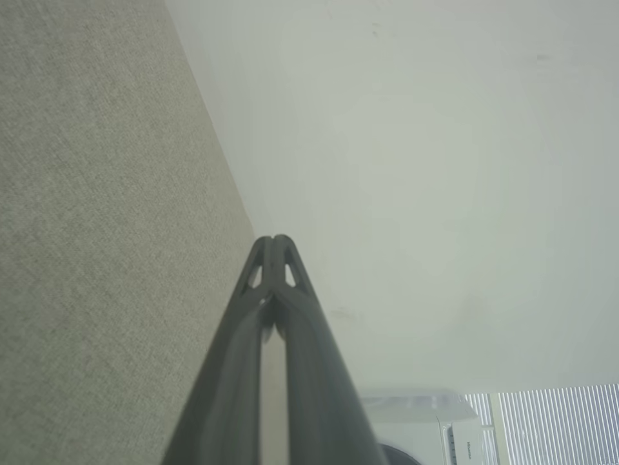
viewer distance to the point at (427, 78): 52.8 centimetres.
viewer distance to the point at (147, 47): 23.3 centimetres.
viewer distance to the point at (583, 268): 71.9 centimetres.
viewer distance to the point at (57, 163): 14.8 centimetres.
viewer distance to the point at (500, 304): 79.4 centimetres.
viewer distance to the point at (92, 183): 16.7 centimetres.
